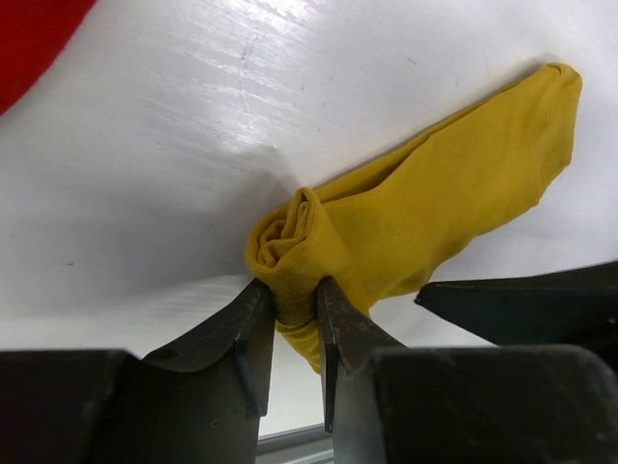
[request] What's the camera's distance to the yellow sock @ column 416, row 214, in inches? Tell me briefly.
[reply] The distance between the lens and the yellow sock @ column 416, row 214 is 6.7 inches.
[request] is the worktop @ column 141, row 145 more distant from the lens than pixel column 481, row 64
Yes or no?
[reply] No.
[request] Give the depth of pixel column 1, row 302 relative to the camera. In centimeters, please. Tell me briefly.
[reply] The distance between the lens and pixel column 1, row 302 is 11.3 centimeters.
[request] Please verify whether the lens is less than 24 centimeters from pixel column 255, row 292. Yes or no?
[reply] Yes.
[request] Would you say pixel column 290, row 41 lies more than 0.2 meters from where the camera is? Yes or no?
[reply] No.
